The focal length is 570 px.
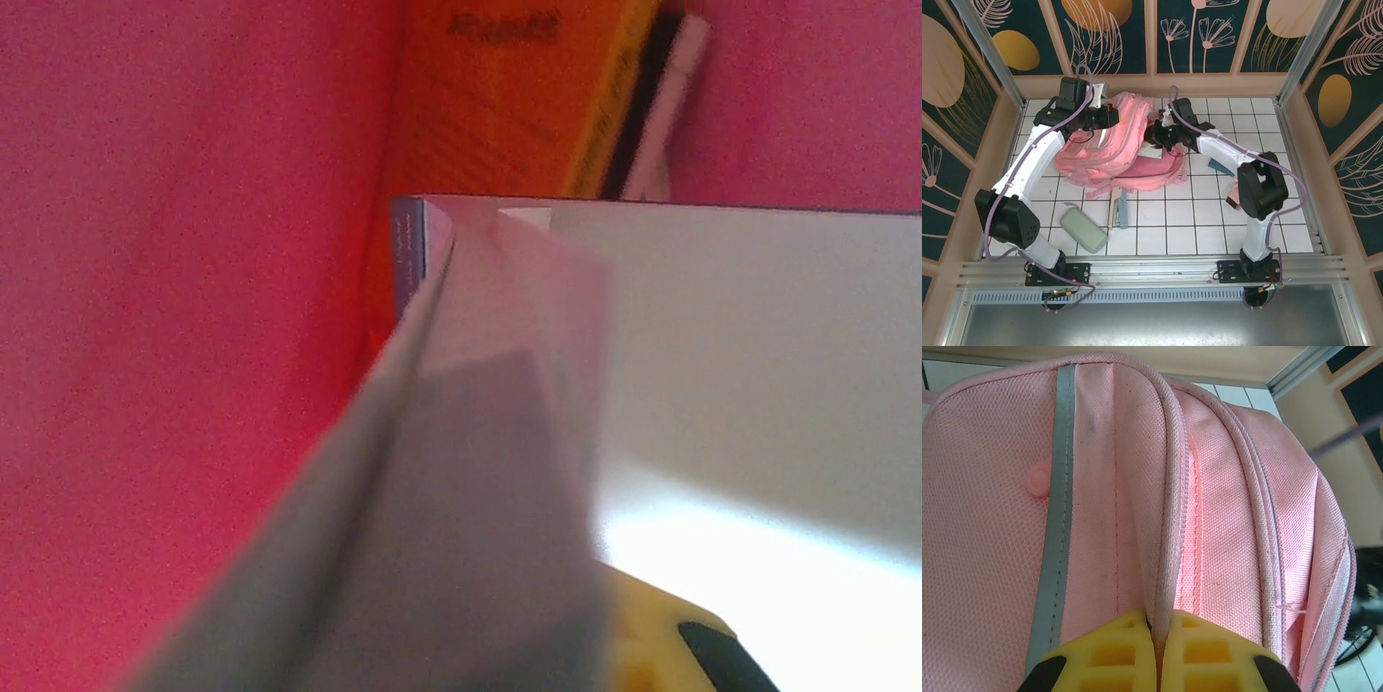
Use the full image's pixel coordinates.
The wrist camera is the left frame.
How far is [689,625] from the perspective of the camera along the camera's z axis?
6.1 cm
